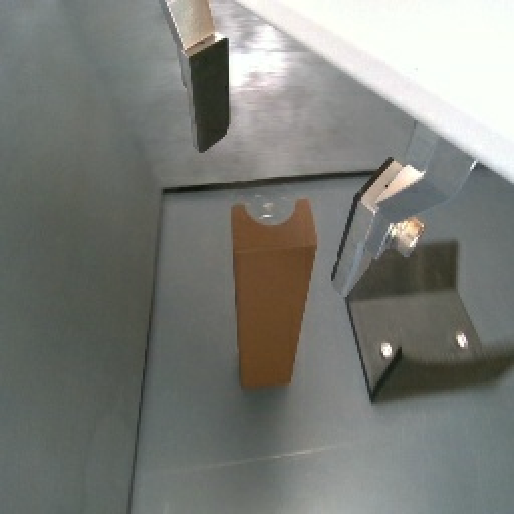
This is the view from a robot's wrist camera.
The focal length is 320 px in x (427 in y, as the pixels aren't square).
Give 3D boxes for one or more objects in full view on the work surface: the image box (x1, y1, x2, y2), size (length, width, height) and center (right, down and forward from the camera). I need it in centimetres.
- brown rectangular block: [231, 199, 317, 388]; [4.6, 2.7, 15.0]; [0.8, 3.5, 23.9] cm

